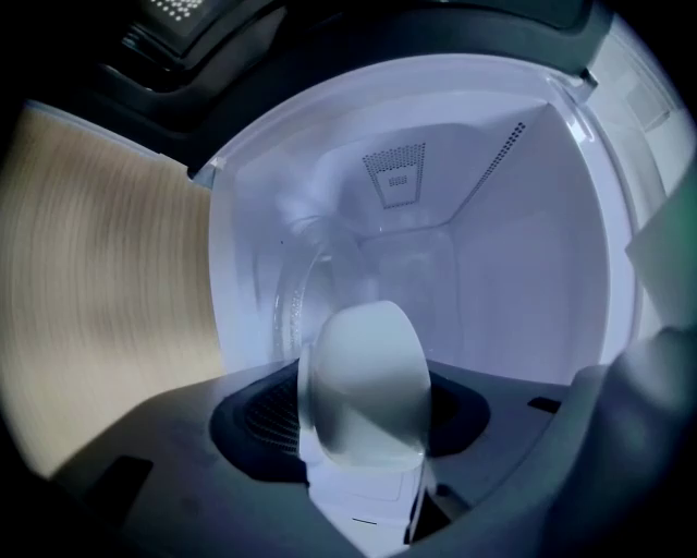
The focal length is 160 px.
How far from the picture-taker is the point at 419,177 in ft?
0.479

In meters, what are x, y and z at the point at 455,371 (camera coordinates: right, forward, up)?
(0.052, 0.066, -0.046)

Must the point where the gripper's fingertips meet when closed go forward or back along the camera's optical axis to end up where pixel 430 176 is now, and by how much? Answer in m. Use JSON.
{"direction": "forward", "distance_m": 0.032}

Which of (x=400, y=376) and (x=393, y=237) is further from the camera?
(x=393, y=237)

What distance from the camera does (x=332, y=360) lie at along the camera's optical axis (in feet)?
0.247

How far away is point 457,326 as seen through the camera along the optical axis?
25.2 centimetres

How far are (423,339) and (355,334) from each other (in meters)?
0.256

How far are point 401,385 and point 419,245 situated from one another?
259 mm

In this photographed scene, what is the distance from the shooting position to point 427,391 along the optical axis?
0.062m

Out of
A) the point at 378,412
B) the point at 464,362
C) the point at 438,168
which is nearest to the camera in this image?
the point at 378,412

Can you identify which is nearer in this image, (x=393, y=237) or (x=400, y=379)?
(x=400, y=379)

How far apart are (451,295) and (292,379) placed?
27.9 cm

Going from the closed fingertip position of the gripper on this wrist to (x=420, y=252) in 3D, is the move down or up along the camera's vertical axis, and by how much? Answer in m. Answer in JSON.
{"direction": "up", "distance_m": 0.100}

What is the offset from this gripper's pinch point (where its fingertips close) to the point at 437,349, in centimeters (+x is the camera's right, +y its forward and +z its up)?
(15.4, 16.2, -7.9)

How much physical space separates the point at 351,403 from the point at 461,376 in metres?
0.052

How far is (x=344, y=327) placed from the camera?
0.082 m

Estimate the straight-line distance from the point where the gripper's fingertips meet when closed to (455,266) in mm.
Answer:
236

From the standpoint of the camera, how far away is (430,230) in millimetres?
268

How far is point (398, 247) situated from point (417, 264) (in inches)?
1.81

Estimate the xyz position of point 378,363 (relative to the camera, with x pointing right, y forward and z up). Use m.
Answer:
(0.013, 0.070, -0.039)

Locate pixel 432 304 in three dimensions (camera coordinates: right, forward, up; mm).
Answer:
(148, 274, -47)

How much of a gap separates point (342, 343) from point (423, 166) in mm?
162

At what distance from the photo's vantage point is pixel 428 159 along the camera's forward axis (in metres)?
0.119

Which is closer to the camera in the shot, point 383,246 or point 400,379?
point 400,379

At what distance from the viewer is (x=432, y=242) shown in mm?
269

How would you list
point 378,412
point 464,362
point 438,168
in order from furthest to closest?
point 464,362
point 438,168
point 378,412

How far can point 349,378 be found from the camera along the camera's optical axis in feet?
0.228
